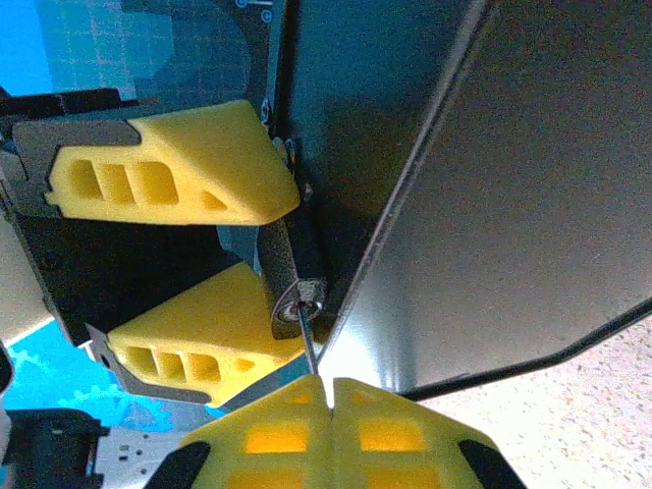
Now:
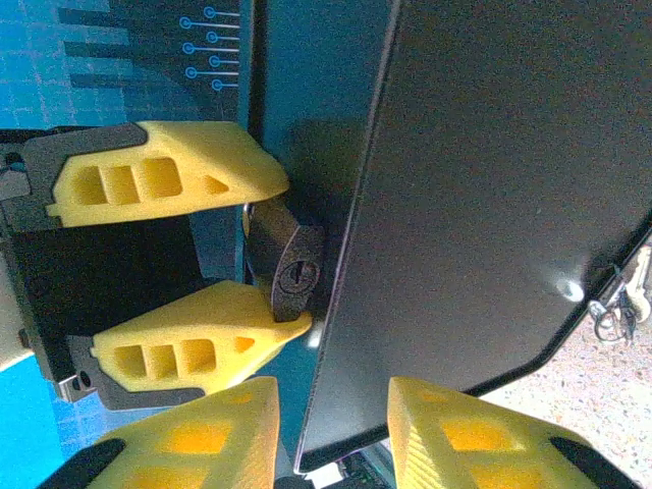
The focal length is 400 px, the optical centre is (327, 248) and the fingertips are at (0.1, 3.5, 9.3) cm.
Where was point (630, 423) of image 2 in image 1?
[643, 417]
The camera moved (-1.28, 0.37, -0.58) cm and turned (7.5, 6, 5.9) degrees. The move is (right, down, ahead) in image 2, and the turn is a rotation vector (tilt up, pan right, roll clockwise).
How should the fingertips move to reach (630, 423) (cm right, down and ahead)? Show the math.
Match in image 1: (643, 417)
Lens distortion: small
Corrected for the turn = (643, 417) rotated by (-7.5, -6, -5.9) degrees = (613, 435)
Shift in x = 613 − 630 = -17 px
Pixels from centre = 613 − 327 = 286 px
Depth = (focal length × move right − pixels from centre × move ahead) ÷ shift = (400 × (-1.28) − 286 × (-0.58)) ÷ (-17) = (-512 − (-165.88)) ÷ (-17) = -346.12 ÷ (-17) = 20.4 cm
Right of the camera ≈ 15.6 cm
Down from the camera ≈ 9.0 cm
Offset = (right, down, depth) − fingertips = (15.6, 9.0, 20.4) − (0.1, 3.5, 9.3) = (15.5, 5.5, 11.1) cm
Between the fingers? no
